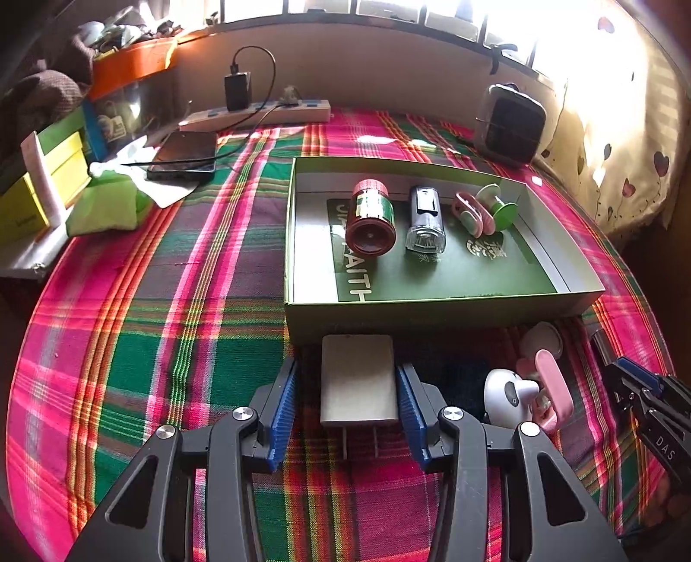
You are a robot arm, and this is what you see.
measured depth of the spot at (278,196) (m): 0.213
depth at the spot at (436,253) (m): 0.183
the spot at (154,142) vs the spot at (365,328) closest: spot at (365,328)
lens-to-spot at (385,246) distance (m): 0.162
the spot at (311,405) depth (from camera) (m): 0.116
